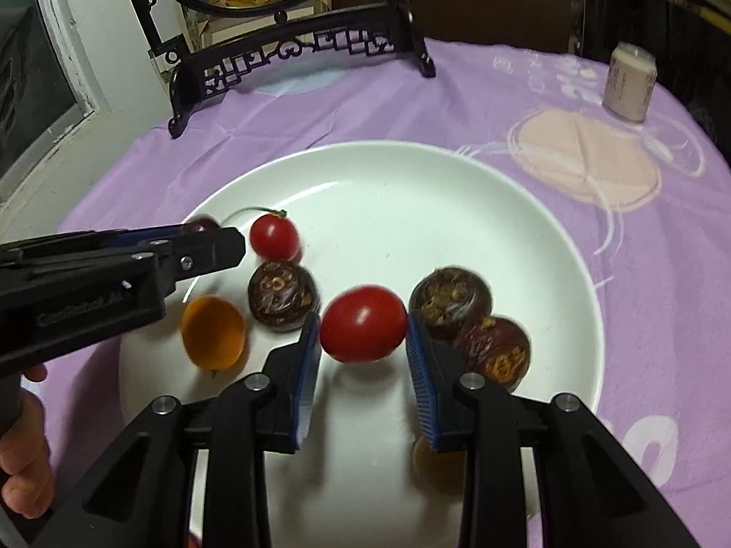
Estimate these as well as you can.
- Could you tell me whether the red tomato seen at column 366, row 321 would fit into a gap 7.6 centimetres wide? Return a boolean.
- True
- Distance from the can seen at column 622, row 85 to the red tomato seen at column 366, row 321? Round it. Spell it out.
- Forty centimetres
